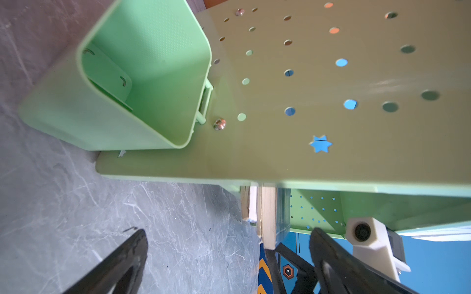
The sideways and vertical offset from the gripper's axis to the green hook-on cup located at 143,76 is 8.7 centimeters to the left and 7.0 centimeters up.
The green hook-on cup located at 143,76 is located 15.9 centimeters from the end effector's fingertips.
